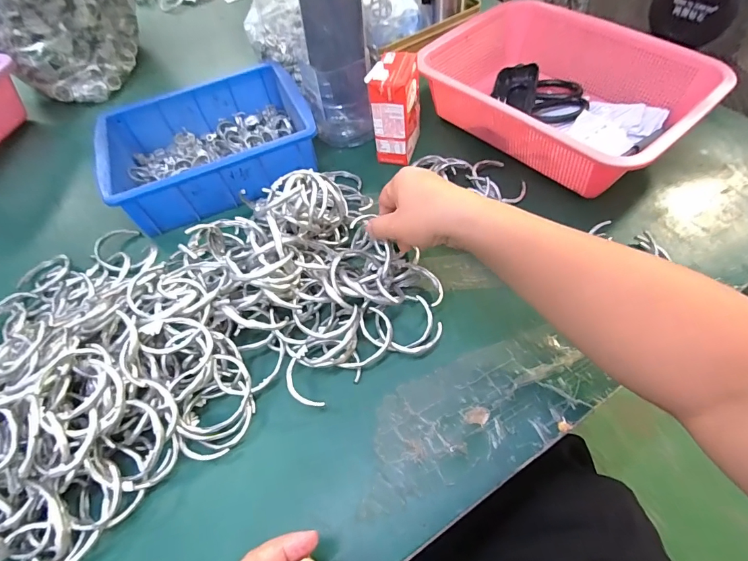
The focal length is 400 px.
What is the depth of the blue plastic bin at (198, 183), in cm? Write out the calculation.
Endpoints: (97, 184), (312, 115)
Actual size ~ 29.1 cm
Apparent size = sqrt((312 - 97)**2 + (184 - 115)**2) = 226 px
Distance = focal length * actual size / apparent size = 400 * 29.1 / 226 = 51.5 cm
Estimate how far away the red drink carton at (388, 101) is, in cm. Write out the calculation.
Endpoints: (392, 51), (395, 164)
Actual size ~ 13.7 cm
Apparent size = sqrt((395 - 392)**2 + (164 - 51)**2) = 113 px
Distance = focal length * actual size / apparent size = 400 * 13.7 / 113 = 48.5 cm
